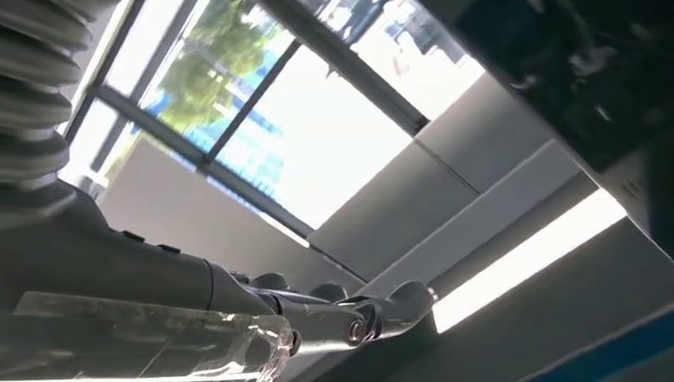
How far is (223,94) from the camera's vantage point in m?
2.957

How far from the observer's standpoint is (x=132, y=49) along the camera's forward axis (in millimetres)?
2844

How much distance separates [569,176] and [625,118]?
260.1 cm

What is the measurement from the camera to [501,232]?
2979 mm

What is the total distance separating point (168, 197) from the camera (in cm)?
316.3

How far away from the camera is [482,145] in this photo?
2.809 meters

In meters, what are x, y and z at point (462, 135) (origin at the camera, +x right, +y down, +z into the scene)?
(0.871, -0.387, 2.809)

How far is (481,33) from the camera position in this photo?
1.207 feet

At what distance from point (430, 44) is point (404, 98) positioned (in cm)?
38.8

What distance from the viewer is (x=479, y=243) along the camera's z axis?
3063 mm

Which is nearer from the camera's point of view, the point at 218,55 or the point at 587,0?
the point at 587,0

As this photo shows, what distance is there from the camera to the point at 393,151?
3.008 meters

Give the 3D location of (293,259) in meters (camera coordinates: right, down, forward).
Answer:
(-0.365, 0.572, 3.408)

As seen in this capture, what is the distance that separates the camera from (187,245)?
10.990 feet

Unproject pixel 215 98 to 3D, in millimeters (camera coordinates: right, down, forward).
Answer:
(-899, -688, 2978)

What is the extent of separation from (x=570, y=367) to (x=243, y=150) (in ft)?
8.191

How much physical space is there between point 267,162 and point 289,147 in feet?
0.751

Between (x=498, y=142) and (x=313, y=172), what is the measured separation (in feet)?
4.494

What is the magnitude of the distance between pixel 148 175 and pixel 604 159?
316.9cm

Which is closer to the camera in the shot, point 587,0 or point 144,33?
point 587,0
